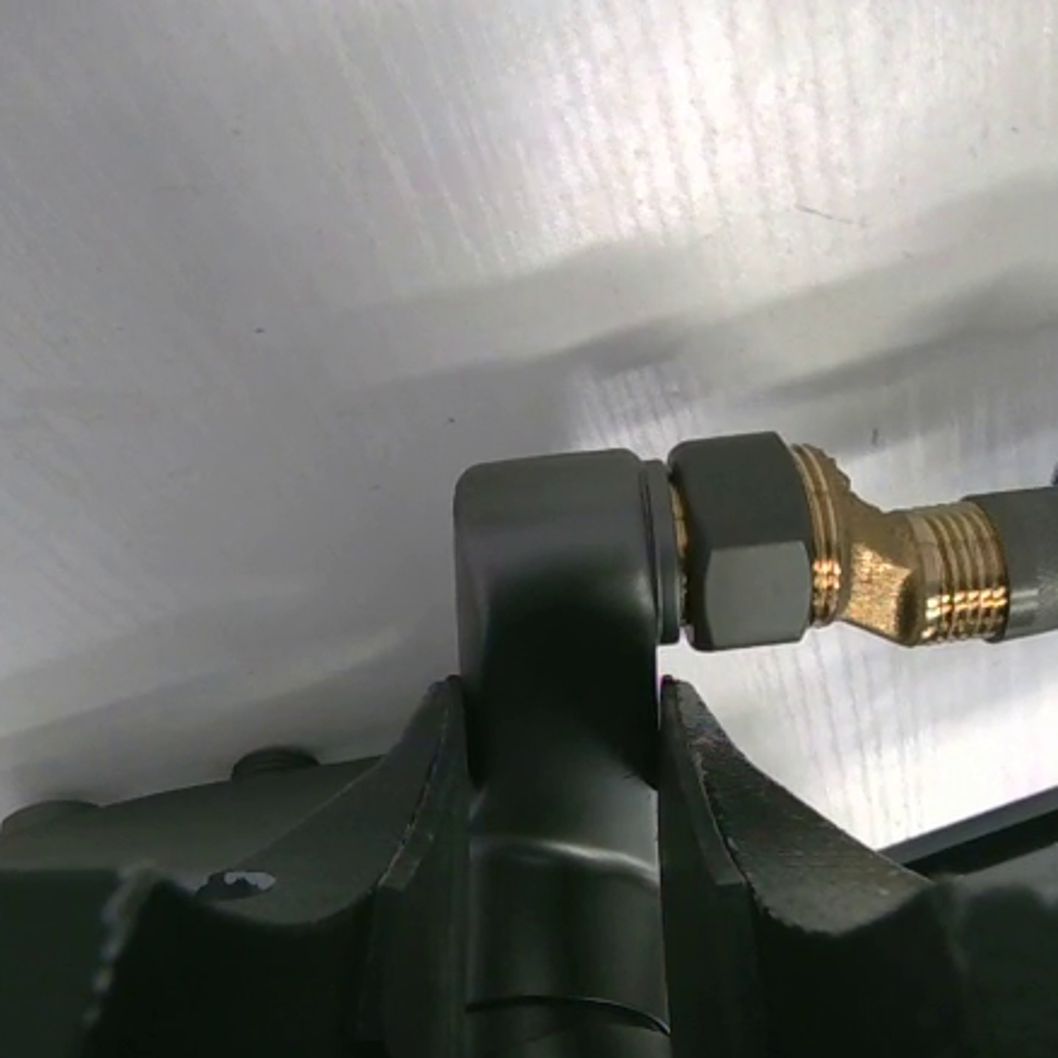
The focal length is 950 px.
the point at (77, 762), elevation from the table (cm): 0.0
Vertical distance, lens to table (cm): 11.9
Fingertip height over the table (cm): 3.1
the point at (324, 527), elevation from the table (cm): 0.0
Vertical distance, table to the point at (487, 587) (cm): 3.7
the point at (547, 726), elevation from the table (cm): 4.7
